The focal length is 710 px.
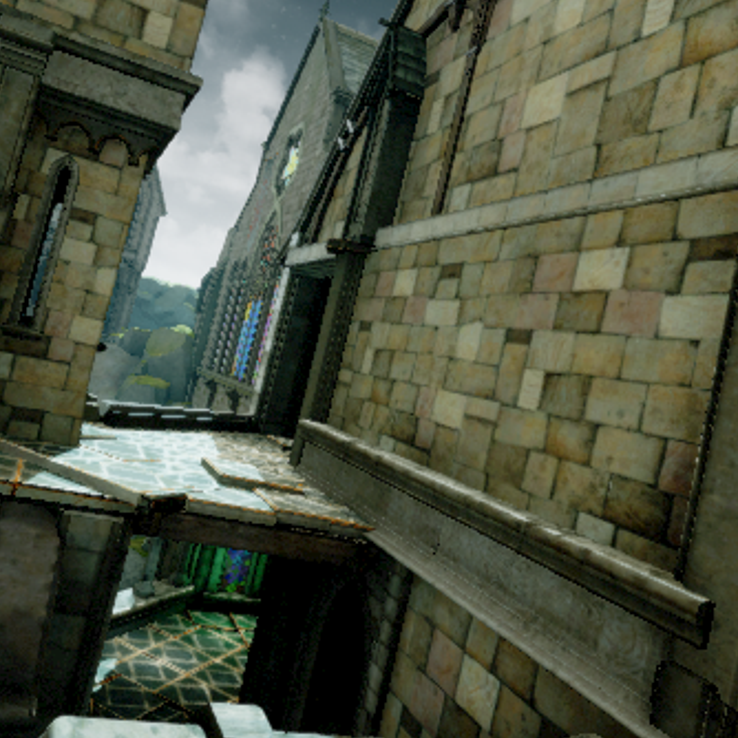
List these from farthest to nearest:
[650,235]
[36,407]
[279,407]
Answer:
1. [279,407]
2. [36,407]
3. [650,235]

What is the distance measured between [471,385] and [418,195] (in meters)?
4.20

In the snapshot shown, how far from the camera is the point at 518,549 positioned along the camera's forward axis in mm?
6519

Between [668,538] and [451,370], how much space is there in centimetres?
355

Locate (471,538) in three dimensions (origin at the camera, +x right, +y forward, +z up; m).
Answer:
(0.97, 7.33, -1.63)

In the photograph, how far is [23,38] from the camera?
7.50m

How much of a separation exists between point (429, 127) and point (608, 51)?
397 centimetres

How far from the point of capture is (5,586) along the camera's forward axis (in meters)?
6.46

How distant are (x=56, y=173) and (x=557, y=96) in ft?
20.5

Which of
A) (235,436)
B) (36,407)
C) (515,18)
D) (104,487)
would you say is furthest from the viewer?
(235,436)

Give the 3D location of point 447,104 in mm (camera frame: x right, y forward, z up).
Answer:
(1205, 11099, 4220)

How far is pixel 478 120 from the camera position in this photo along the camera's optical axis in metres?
10.1

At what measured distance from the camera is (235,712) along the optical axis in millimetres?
4097

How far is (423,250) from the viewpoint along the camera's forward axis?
10109 millimetres

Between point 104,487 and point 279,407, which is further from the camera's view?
point 279,407

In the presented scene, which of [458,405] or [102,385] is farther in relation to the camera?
[102,385]

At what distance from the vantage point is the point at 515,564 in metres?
6.69

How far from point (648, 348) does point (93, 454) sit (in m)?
6.35

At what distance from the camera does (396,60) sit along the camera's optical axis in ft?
38.8

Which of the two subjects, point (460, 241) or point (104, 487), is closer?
point (104, 487)

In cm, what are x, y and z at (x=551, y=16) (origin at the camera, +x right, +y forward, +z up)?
(231, 905, 456)

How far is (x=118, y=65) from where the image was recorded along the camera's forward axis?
325 inches

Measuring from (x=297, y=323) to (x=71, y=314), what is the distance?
748 cm
